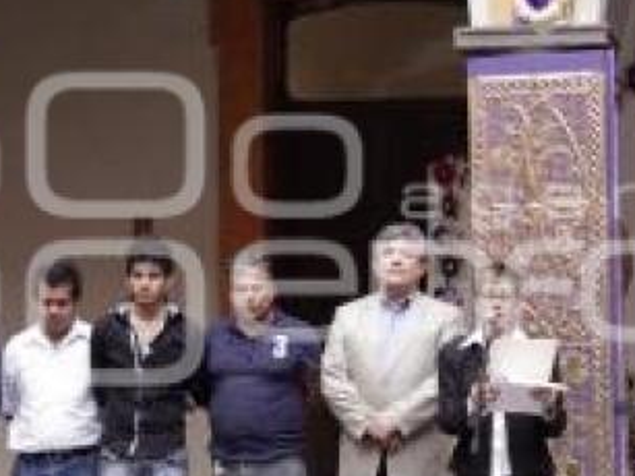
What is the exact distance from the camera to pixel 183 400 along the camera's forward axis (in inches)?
251

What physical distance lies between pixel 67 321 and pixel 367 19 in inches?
179

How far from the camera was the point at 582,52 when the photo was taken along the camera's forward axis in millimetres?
6513

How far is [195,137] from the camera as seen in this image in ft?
34.4

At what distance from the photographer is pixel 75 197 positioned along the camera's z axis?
10622mm

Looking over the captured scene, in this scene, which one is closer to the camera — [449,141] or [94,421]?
[94,421]

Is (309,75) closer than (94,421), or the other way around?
(94,421)

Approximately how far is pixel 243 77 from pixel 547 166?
4049 mm

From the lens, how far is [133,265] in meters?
6.30

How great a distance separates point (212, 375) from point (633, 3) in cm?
392

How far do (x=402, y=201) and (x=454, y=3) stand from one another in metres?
1.09

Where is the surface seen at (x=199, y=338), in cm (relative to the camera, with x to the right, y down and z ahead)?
(-38, 33, 640)

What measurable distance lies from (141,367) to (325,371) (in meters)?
0.59

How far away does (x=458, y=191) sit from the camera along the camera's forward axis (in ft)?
33.4

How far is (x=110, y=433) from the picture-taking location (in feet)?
20.8

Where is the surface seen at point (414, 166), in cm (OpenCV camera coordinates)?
(52, -38, 1039)

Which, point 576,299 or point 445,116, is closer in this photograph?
point 576,299

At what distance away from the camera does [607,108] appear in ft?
21.4

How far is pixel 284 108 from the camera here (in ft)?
34.4

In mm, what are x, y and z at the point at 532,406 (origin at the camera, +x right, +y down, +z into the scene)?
(624, 490, 5657)

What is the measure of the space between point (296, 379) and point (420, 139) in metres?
4.26
